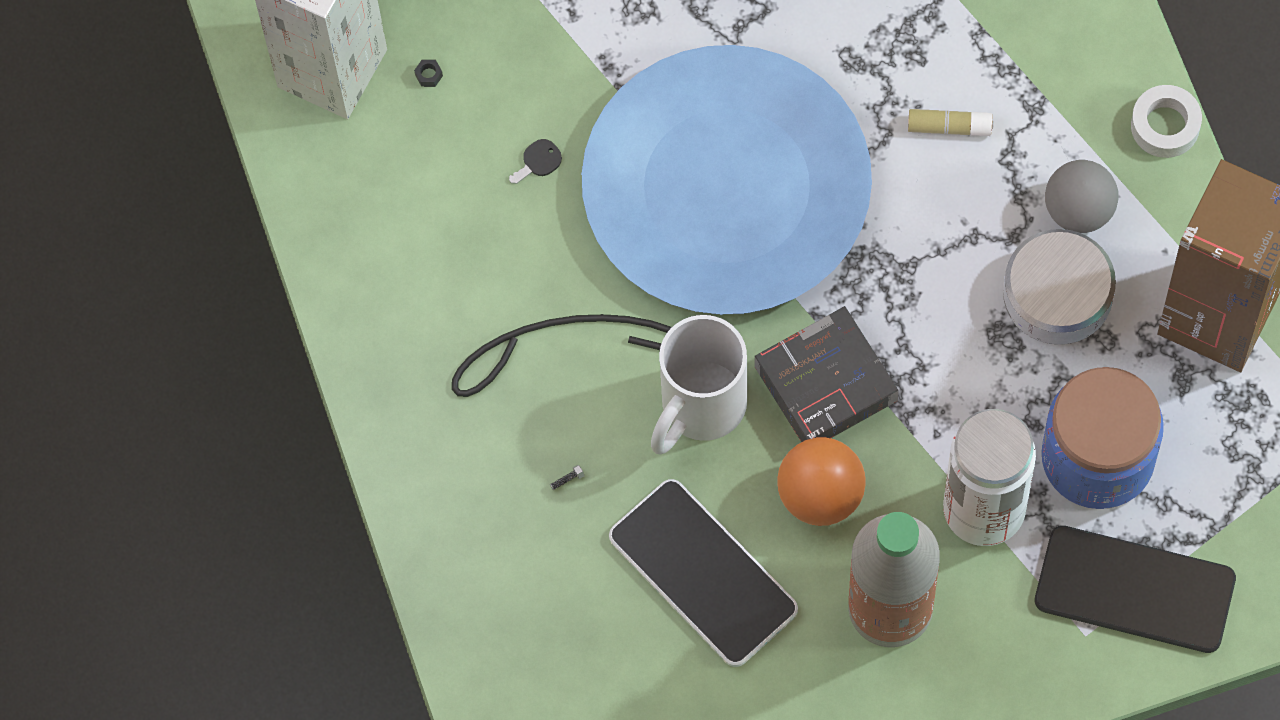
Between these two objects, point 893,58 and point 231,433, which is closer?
point 893,58

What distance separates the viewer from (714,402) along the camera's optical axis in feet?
10.882

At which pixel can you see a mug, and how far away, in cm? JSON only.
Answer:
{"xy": [700, 381], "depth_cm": 341.0}

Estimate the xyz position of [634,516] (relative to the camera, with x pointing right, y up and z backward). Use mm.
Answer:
(-4, -119, -3370)

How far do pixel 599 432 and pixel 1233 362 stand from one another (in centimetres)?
48.8

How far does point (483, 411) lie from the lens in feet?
11.188

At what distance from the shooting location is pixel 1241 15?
4.228 meters

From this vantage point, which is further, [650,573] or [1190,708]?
[1190,708]

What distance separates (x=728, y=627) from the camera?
333.9 centimetres

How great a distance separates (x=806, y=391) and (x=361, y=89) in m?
0.435

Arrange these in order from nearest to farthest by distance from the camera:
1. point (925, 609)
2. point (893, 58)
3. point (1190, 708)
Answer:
point (925, 609), point (893, 58), point (1190, 708)

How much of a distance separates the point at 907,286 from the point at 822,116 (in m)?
0.152

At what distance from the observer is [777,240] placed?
344.7 centimetres

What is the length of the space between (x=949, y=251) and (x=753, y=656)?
0.360 metres

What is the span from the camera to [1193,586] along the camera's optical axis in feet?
10.959

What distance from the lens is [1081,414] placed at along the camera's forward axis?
3.297 m

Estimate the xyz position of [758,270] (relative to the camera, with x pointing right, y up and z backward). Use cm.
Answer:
(9.2, 6.9, -343.4)

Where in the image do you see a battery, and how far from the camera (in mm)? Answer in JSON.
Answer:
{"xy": [950, 122], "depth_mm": 3462}

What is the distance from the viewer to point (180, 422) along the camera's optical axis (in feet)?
13.506
